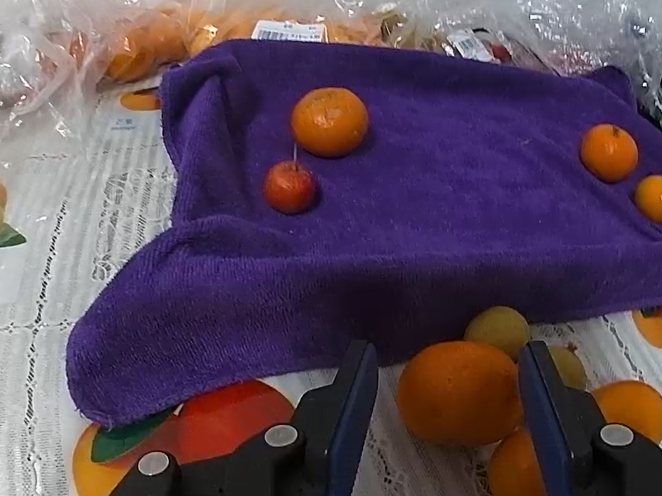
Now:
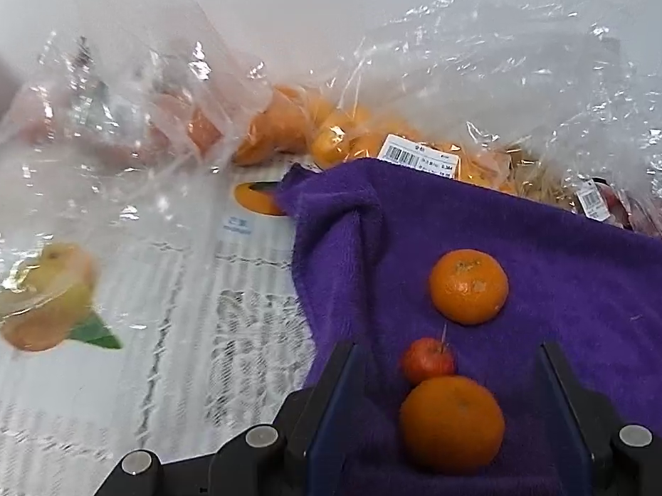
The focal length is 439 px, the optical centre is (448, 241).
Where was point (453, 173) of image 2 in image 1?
[320, 38]
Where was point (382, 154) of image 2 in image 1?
[252, 36]
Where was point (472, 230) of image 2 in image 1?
[342, 83]
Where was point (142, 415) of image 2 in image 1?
[41, 287]
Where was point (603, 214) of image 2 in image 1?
[484, 57]
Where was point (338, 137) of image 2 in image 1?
[212, 34]
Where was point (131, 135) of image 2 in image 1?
[24, 73]
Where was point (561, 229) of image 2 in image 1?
[433, 70]
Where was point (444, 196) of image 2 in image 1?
[310, 57]
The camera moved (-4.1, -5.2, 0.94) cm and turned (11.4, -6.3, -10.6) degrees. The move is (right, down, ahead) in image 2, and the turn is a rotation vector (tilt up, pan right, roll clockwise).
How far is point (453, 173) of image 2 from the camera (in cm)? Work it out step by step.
Match in image 1: (320, 38)
Lens distortion: too large to triangulate
Depth by eye: about 32.0 cm
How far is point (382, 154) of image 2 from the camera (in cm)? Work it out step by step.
Match in image 1: (252, 36)
Lens distortion: too large to triangulate
Depth by eye: about 31.7 cm
